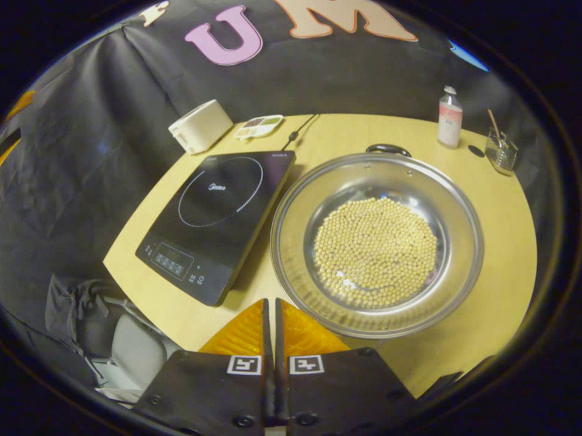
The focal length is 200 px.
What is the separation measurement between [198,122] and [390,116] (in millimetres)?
619

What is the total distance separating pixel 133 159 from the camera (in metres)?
0.585

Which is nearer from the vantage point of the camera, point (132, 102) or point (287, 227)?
point (287, 227)

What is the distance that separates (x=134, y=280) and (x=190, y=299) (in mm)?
176

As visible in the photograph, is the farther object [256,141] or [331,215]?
[256,141]

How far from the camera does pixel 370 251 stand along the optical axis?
0.850 ft

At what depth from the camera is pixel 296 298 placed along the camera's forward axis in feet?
0.607

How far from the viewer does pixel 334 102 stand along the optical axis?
0.514 meters

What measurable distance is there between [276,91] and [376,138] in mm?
360

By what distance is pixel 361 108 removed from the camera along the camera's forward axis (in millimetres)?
505

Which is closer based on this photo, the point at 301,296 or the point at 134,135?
the point at 301,296

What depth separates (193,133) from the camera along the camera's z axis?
0.505 metres

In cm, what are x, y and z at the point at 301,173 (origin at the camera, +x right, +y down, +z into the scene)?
(2.3, -10.7, 40.3)

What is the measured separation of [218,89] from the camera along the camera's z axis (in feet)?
1.703

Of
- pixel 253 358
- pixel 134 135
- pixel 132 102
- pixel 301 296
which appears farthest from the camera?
pixel 134 135

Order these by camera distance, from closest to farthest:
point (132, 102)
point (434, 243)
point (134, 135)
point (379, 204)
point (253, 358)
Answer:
point (253, 358)
point (434, 243)
point (379, 204)
point (132, 102)
point (134, 135)

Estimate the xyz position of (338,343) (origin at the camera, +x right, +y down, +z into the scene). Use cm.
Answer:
(2.7, 7.2, 7.9)

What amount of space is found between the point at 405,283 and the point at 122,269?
56.6 centimetres

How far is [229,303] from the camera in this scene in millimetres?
246

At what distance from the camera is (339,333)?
0.504 ft

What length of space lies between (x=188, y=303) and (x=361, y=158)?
0.372m

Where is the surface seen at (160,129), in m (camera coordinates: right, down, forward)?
(-0.492, -0.401, 0.553)

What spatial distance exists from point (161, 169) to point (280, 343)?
897 millimetres
